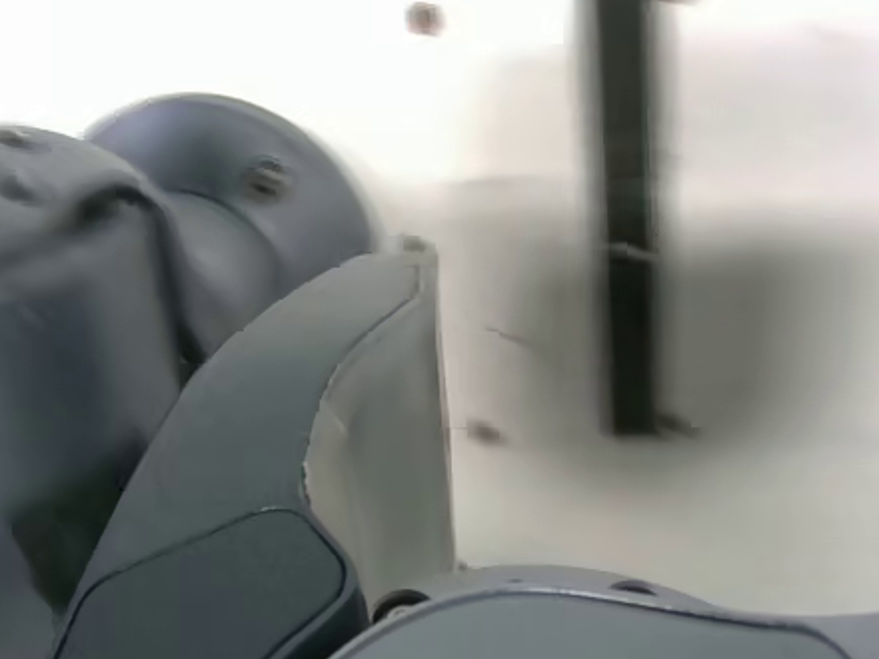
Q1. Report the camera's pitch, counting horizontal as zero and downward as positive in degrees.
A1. 60

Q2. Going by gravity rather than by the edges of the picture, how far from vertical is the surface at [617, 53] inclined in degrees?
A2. 90

